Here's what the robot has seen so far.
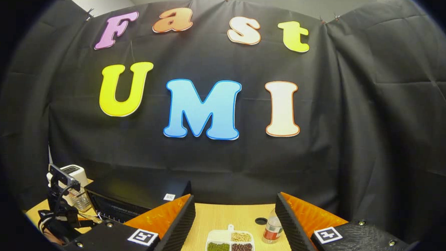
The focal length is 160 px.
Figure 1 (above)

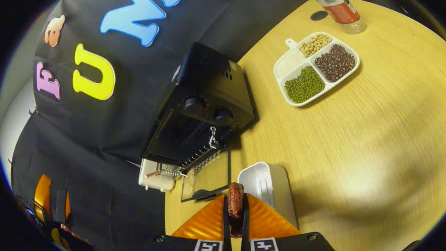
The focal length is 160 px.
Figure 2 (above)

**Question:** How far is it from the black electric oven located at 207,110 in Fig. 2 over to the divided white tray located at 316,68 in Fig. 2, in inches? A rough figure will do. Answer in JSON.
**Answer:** {"result_in": 8}

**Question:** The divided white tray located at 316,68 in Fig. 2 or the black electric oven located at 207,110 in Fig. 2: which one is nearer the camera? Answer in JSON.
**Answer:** {"result": "divided white tray"}

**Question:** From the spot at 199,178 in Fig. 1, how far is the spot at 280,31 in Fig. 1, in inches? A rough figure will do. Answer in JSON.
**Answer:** {"result_in": 38}

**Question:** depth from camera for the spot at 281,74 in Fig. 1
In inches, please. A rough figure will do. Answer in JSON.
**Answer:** {"result_in": 28}

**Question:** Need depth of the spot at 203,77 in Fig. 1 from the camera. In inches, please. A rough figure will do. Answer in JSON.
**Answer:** {"result_in": 27}

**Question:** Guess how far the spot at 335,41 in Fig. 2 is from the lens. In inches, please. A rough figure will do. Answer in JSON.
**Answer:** {"result_in": 7}

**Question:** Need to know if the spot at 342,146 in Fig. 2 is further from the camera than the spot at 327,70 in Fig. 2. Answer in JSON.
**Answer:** {"result": false}

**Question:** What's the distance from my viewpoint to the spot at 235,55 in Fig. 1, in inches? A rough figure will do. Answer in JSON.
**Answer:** {"result_in": 27}

